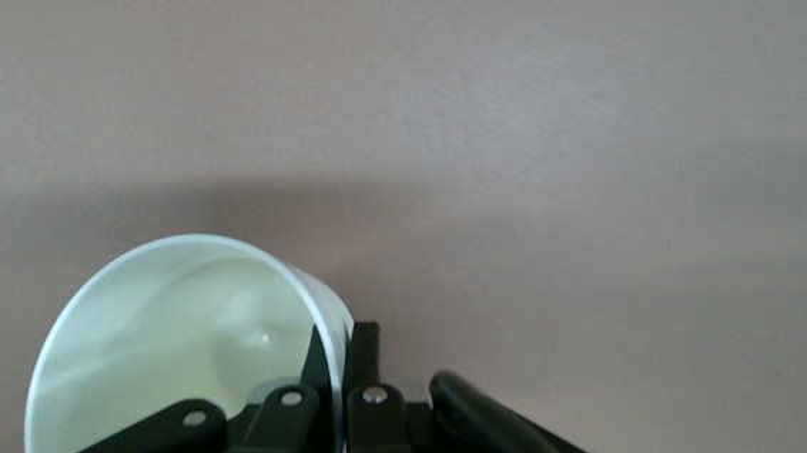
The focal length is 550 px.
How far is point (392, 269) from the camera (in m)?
0.24
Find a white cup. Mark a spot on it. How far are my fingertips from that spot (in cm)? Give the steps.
Where the fingertips would meet: at (343, 351), depth ≈ 16.4 cm
White cup: at (197, 315), depth ≈ 19.5 cm
Forward = object depth − fingertip depth = 19.5 − 16.4 = 3.1 cm
Right of the fingertips ≈ -5.4 cm
Down from the fingertips ≈ -0.1 cm
Straight-line distance = √(forward² + right² + down²) = √(3.1² + (-5.4)² + (-0.1)²) = 6.2 cm
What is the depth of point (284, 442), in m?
0.10
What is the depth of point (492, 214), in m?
0.24
